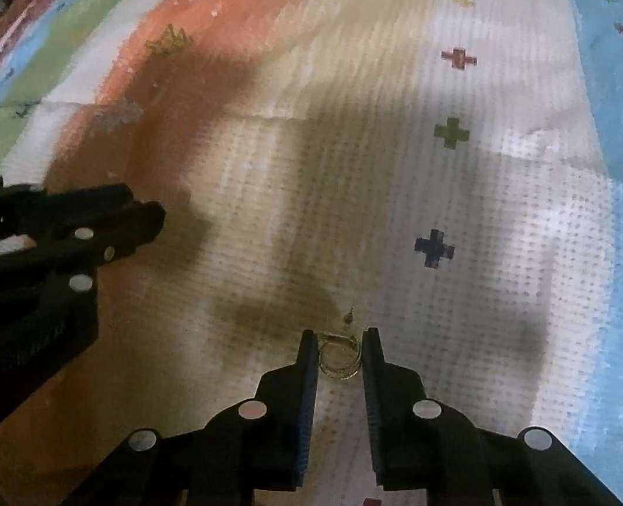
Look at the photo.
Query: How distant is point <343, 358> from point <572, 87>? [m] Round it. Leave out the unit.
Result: 0.19
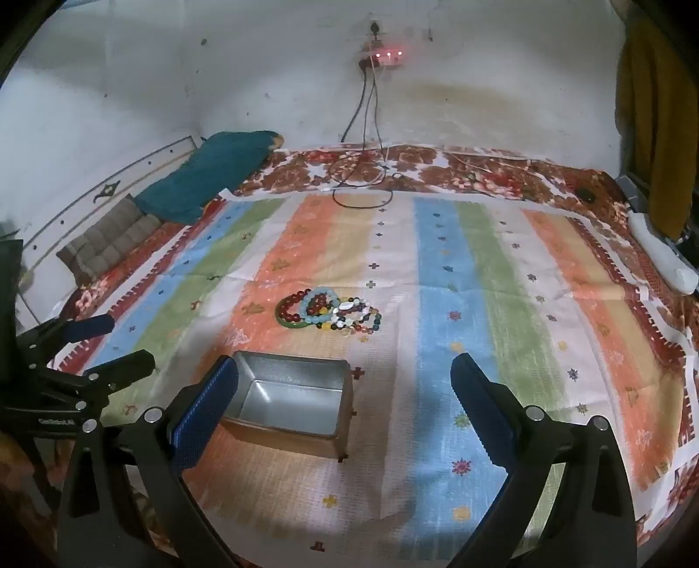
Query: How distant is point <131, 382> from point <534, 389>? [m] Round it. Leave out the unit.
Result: 0.42
